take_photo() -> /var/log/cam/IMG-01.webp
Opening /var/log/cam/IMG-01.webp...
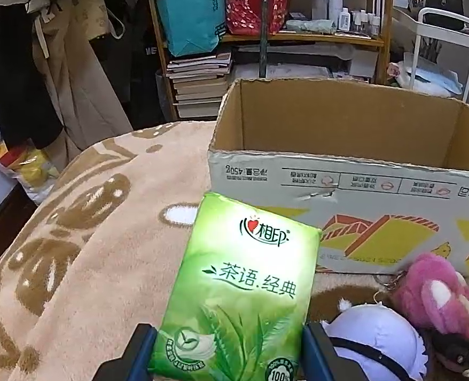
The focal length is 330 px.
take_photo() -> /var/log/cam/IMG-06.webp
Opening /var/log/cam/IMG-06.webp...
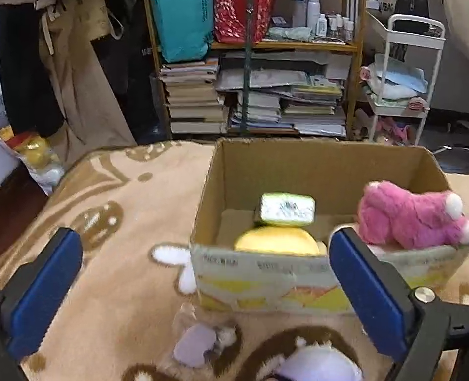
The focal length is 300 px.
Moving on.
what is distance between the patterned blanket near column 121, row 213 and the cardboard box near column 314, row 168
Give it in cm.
That's roughly 25.4 centimeters.

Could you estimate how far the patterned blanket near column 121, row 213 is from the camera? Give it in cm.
It's about 39.4 centimeters away.

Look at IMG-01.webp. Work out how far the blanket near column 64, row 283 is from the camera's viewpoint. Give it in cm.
The blanket near column 64, row 283 sits about 26.9 centimeters away.

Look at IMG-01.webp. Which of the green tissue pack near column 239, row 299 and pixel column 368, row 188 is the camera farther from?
Probably pixel column 368, row 188.

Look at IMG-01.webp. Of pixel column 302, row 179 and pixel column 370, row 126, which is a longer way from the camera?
Pixel column 370, row 126, by depth.

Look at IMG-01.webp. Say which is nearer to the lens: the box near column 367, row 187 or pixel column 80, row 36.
The box near column 367, row 187 is closer.

